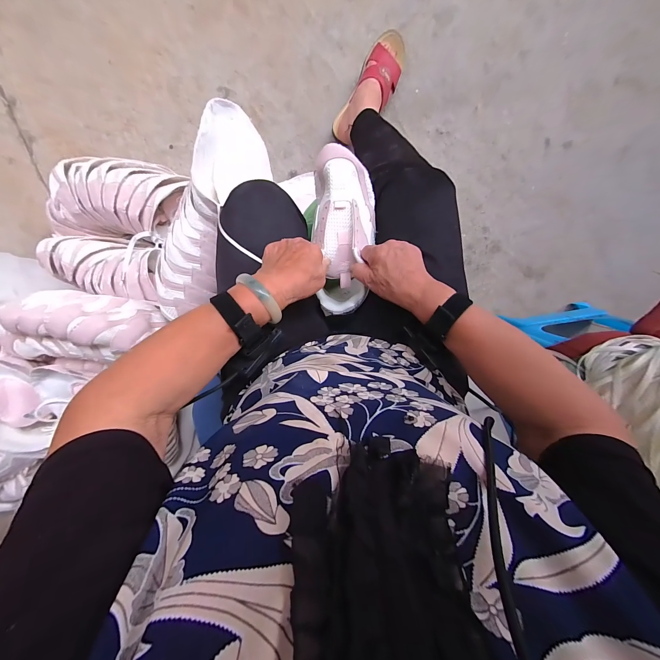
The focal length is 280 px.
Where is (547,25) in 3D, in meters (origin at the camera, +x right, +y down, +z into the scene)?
(0.494, -0.691, 0.638)

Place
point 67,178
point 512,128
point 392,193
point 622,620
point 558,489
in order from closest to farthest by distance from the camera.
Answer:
point 622,620, point 558,489, point 392,193, point 67,178, point 512,128

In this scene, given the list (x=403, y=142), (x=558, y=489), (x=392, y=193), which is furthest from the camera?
(x=403, y=142)

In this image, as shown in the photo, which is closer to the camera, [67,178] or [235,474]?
[235,474]

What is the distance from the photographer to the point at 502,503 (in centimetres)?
18.6

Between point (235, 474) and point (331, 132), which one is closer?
point (235, 474)

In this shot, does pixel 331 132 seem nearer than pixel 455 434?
No

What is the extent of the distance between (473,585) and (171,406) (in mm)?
268

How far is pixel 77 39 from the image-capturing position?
2.226ft

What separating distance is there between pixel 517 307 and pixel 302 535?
2.762 ft

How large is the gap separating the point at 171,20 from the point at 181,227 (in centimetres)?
58.4

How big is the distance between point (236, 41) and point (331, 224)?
2.087ft

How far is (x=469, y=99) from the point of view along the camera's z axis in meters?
0.68

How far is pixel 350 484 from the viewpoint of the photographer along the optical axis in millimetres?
188

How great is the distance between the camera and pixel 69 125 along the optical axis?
70.8 cm

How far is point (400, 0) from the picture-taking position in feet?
2.12

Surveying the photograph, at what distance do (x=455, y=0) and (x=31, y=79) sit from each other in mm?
1036

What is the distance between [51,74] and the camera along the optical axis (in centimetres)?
69.3

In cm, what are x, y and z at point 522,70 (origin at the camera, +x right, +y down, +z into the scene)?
(44.9, -60.3, 65.4)

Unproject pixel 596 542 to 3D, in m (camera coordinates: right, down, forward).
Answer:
(0.155, 0.124, 0.164)

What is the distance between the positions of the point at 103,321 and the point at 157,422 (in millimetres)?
349

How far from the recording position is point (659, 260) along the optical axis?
2.689 ft

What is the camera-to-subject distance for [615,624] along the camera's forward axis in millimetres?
137
